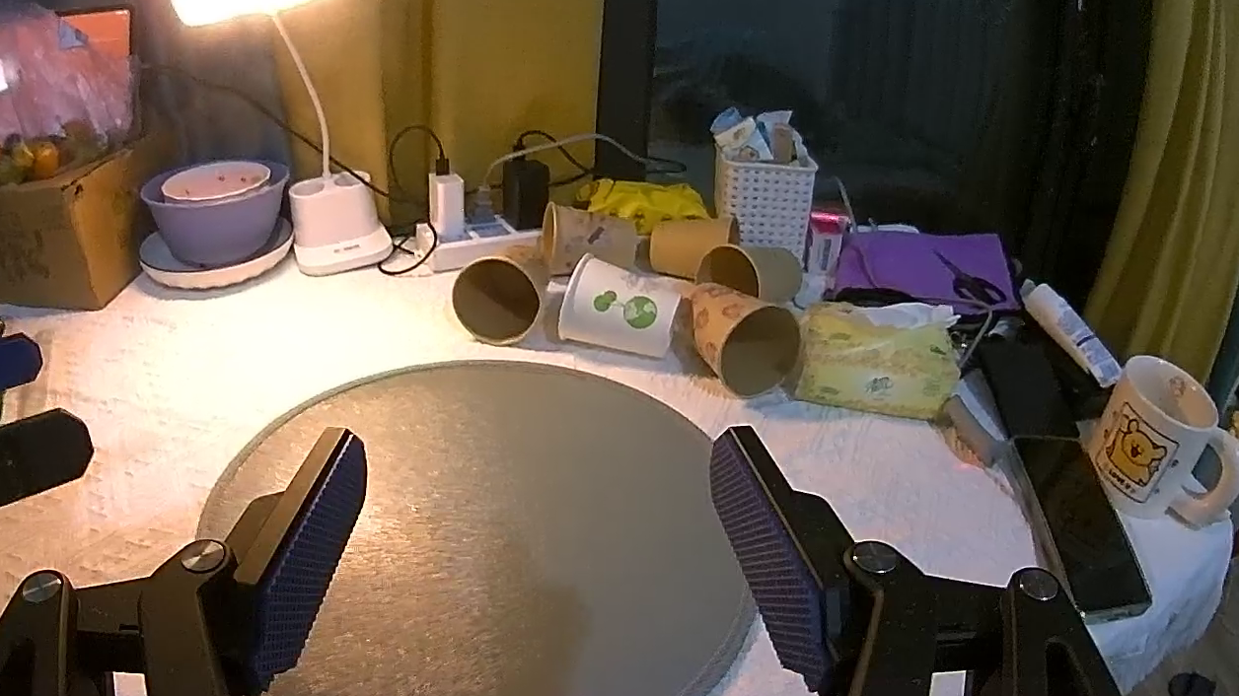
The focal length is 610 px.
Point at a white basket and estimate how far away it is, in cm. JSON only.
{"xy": [768, 200], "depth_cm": 57.7}
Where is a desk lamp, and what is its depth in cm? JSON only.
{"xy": [340, 236], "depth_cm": 61.7}
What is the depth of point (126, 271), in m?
0.525
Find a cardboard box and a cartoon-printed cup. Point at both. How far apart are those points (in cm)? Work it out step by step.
Cardboard box: pixel (50, 244), depth ≈ 43.5 cm
Cartoon-printed cup: pixel (625, 311), depth ≈ 44.1 cm
Offset across the image ≈ 52.5 cm
Depth offset = 44.1 - 43.5 = 0.6 cm
Total distance = sqrt(offset across the image^2 + depth offset^2) = sqrt(52.5^2 + 0.6^2) = 52.5 cm
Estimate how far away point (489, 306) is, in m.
0.496
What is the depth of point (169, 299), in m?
0.513
